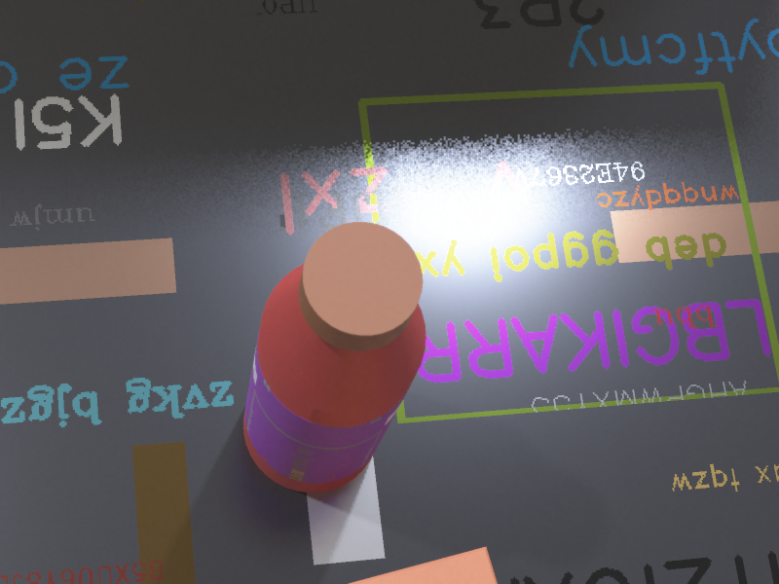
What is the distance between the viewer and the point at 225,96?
1.802 ft

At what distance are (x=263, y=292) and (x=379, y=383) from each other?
13.2 centimetres

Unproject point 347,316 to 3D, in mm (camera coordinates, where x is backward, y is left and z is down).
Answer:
(-373, 10, 6)

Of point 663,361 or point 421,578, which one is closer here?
point 421,578

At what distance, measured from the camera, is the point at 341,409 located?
409mm

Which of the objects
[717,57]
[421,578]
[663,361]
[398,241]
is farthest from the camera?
[717,57]

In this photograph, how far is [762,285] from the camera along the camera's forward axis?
0.553 meters

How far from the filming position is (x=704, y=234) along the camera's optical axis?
0.557 metres

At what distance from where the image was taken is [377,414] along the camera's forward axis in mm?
421

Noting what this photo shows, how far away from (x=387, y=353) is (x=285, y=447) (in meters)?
0.077

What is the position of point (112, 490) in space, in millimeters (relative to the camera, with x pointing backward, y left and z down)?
(-496, 90, 65)

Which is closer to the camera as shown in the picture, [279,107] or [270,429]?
[270,429]

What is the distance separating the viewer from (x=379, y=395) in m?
0.408

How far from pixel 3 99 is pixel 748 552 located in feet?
0.992

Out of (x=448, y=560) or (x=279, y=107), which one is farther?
(x=279, y=107)

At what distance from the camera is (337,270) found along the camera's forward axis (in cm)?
37.7

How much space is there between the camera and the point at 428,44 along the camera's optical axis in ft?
1.862

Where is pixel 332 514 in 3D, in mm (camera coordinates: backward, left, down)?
(-504, 19, 74)

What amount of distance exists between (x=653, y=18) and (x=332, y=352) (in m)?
0.256

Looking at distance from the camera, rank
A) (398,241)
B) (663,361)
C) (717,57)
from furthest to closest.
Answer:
(717,57) > (663,361) > (398,241)

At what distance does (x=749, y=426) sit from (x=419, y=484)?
4.71 inches

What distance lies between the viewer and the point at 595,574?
509 mm

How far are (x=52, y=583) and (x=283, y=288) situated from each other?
0.143m
